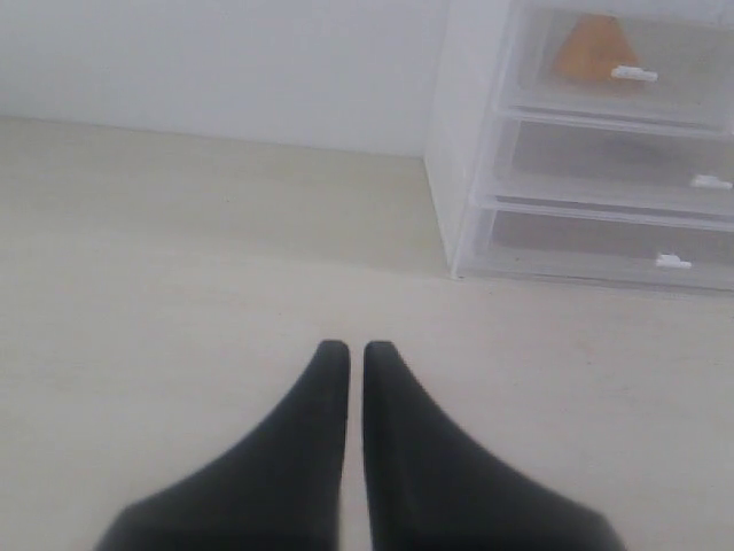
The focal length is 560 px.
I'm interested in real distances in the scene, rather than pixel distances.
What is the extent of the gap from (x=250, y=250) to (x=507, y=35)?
27.2 centimetres

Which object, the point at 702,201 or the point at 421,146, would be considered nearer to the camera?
the point at 702,201

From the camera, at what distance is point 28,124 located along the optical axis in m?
0.668

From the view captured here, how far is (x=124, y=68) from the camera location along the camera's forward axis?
2.044 feet

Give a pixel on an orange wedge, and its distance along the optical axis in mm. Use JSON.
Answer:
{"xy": [594, 48], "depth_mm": 395}

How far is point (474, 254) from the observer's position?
0.488 meters

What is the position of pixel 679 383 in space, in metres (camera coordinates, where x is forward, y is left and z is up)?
(0.419, -0.231, -0.098)

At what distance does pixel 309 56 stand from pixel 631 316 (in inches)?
16.22

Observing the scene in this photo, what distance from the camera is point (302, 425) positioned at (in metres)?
0.080

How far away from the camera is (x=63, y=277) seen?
0.445m

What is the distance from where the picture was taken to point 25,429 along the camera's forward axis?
0.332 metres

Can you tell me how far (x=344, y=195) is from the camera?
0.600 metres

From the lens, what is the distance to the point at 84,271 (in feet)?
1.488

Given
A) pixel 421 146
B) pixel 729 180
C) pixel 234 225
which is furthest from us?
pixel 421 146

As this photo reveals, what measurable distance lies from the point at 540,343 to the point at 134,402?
294 mm

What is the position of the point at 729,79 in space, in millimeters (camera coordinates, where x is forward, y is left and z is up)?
(408, -261, 122)

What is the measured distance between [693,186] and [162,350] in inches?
16.68

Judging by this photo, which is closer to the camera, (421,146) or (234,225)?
(234,225)
